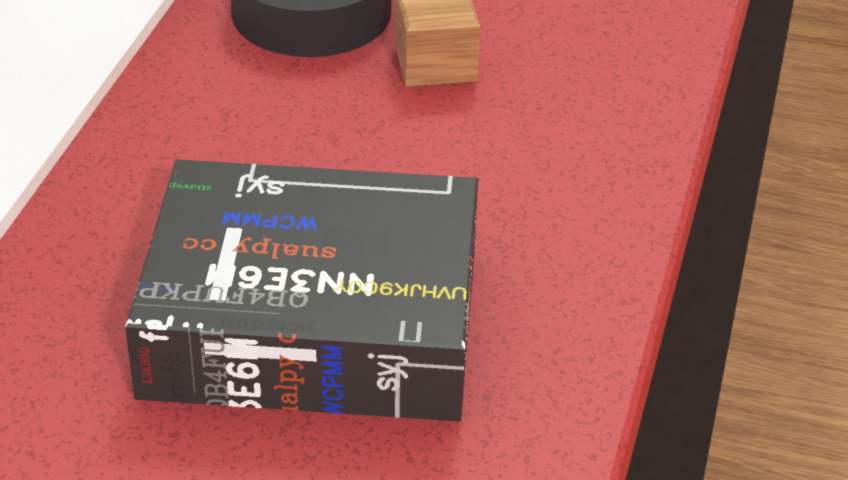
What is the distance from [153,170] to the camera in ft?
1.789

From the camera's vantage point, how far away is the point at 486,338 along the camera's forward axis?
1.607 feet

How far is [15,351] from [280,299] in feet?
0.268

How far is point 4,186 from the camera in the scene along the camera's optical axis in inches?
20.82

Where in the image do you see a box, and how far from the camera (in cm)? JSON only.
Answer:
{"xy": [307, 291], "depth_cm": 46.1}

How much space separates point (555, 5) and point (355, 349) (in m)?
0.218

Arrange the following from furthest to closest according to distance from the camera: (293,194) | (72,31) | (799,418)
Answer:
(799,418)
(72,31)
(293,194)

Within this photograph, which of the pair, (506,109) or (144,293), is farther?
(506,109)

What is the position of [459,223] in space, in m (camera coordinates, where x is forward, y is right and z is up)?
(0.483, 0.010, 0.005)

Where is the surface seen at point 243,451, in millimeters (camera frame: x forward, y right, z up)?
(455, -48, -56)

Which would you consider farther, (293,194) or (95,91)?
(95,91)

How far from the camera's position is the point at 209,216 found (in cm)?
48.4

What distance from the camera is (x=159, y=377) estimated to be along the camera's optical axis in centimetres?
46.1

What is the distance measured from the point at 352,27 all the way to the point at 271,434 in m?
0.183

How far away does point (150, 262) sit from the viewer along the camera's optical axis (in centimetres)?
46.8

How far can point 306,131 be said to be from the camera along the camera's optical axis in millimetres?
562

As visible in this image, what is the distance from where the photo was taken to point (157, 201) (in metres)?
0.533

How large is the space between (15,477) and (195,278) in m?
0.070
